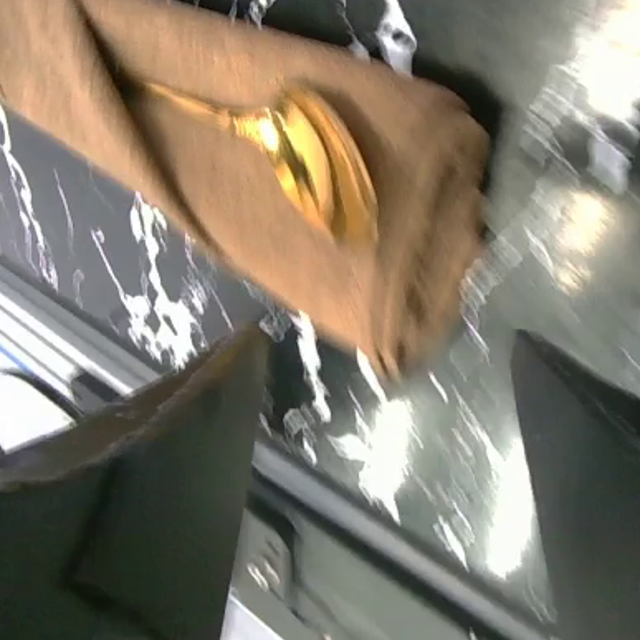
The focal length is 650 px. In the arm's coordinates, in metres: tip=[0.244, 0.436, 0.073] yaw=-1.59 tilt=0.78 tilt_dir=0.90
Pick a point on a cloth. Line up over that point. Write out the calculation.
Cloth: at (58, 37)
Going straight down, the gripper lands at: (515, 257)
Offset right in the picture ≈ -0.177 m
Offset up in the picture ≈ 0.058 m
Picture right, in the arm's axes = (cos(yaw), sin(yaw)) = (cos(-1.59), sin(-1.59)) = (-0.019, -1.000)
Picture up, in the arm's axes = (-sin(yaw), cos(yaw)) = (1.000, -0.019)
Move = offset right × picture right + offset up × picture up = -0.177 × (-0.019, -1.000) + 0.058 × (1.000, -0.019) = (0.061, 0.176) m
New position = tip + move = (0.244, 0.436) + (0.061, 0.176) = (0.305, 0.612) m
Distance to move = √(0.061² + 0.176²) = 0.186 m
Lined up to begin with (within 0.02 m)? 0.186 ≥ 0.02, so no
